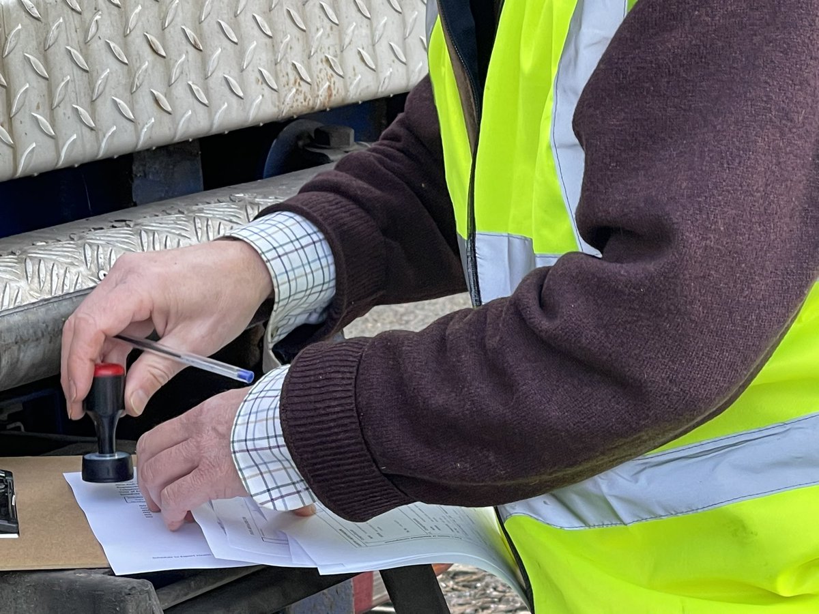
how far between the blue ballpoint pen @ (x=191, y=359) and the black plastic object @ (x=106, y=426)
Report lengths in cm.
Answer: Close to 7.4 centimetres.
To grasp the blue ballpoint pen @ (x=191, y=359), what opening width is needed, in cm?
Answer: Just about 0.8 centimetres.
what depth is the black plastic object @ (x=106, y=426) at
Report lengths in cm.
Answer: Roughly 121.6 centimetres from the viewpoint.
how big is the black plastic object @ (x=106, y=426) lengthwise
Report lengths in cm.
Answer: I'd say 8.2 centimetres.
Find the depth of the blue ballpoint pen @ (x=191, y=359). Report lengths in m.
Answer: It's about 1.234 metres away.
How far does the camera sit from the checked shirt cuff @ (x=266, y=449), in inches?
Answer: It's about 43.8 inches away.
